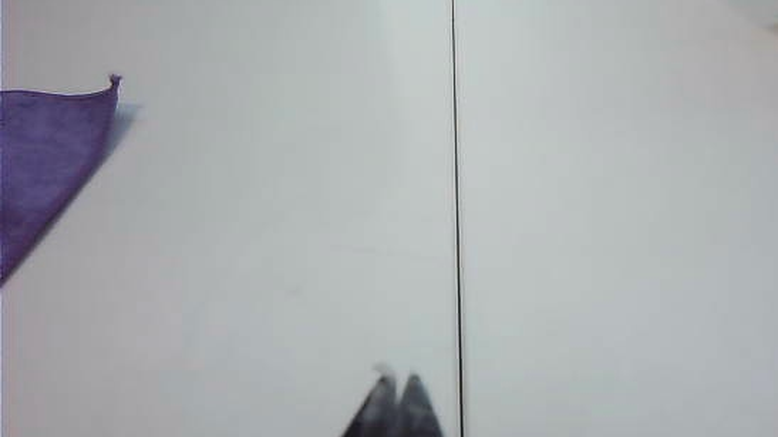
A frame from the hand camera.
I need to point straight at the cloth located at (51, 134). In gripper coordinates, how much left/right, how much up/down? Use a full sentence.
To line the gripper up with the cloth located at (51, 134) in its own frame, it should move 20.8 cm to the left and 9.6 cm down.

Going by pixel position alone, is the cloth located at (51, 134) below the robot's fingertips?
No.

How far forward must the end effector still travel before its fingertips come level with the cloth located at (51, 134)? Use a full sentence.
The approach depth from the fingertips to the cloth located at (51, 134) is about 21.8 cm.

